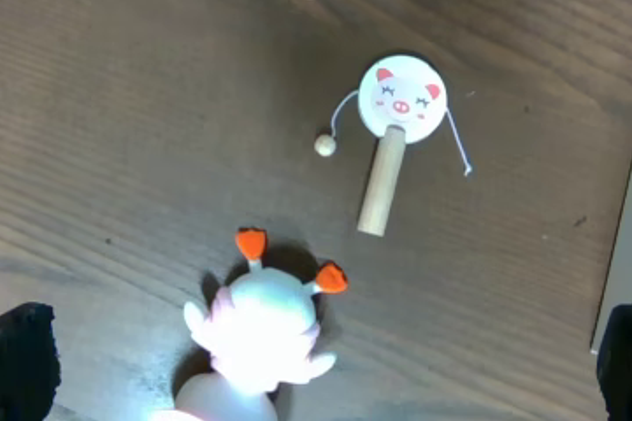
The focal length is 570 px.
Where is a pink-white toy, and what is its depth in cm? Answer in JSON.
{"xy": [258, 327], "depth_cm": 26.8}
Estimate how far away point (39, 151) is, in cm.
31.7
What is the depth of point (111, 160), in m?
0.318
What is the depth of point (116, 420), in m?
0.301
